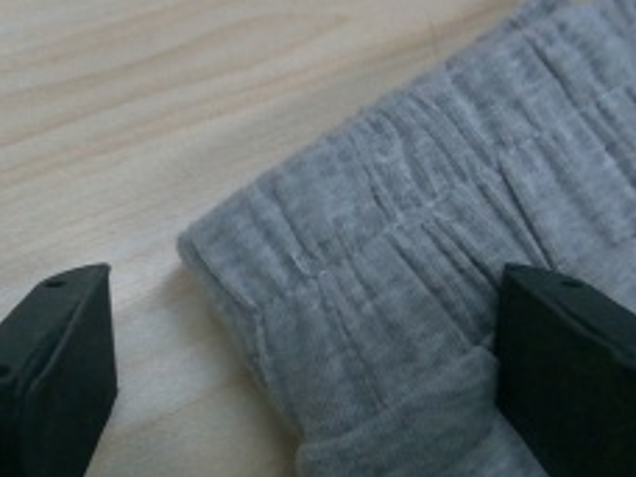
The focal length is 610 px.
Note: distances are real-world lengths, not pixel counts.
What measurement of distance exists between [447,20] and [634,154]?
66 millimetres

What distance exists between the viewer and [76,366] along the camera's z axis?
77 mm

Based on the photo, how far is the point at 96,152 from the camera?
0.130 meters

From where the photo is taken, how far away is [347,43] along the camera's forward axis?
16.5 cm

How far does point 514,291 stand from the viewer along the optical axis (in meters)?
0.099

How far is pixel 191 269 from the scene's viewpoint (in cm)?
11.3

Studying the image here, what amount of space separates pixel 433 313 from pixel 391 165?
0.033 metres

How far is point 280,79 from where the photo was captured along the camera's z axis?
154 millimetres

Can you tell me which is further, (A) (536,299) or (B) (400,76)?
(B) (400,76)

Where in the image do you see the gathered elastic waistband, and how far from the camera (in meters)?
[444, 188], 0.125 meters

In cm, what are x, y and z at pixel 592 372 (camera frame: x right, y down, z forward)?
(3.5, 1.7, 8.1)

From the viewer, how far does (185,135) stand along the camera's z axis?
5.46 inches

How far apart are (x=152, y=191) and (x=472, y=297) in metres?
0.070

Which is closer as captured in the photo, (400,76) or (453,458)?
(453,458)

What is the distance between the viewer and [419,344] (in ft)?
0.339

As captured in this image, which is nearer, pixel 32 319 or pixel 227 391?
pixel 32 319

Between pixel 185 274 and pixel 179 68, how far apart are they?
0.055m

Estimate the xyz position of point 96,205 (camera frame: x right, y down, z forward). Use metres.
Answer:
(-0.047, -0.007, 0.125)
